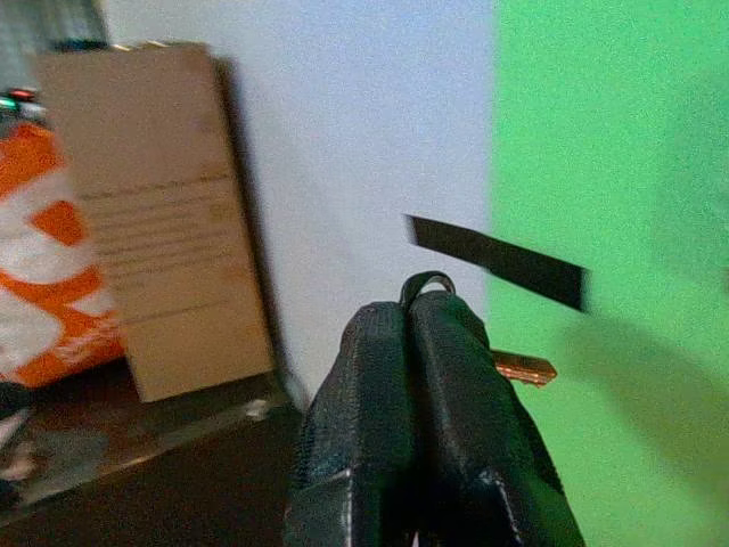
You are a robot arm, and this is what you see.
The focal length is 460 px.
the depth at the coppery key blade at (x=525, y=367), in centimetres? Just the number. -> 12.6
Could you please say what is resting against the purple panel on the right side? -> The panel on the right is actually bright green.
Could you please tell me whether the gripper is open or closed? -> The gripper looks closed, with its two dark fingers pressed together.
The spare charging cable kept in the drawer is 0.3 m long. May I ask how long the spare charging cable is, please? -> The spare charging cable is 0.3 m long.
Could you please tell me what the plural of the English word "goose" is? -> The plural of "goose" is "geese".
Determine the distance from the spot at pixel (x=229, y=382) to the coppery key blade at (x=525, y=367). Give it in centimetres. Just the number. -> 54.0
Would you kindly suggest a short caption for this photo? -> Black gripper before a white and green wall
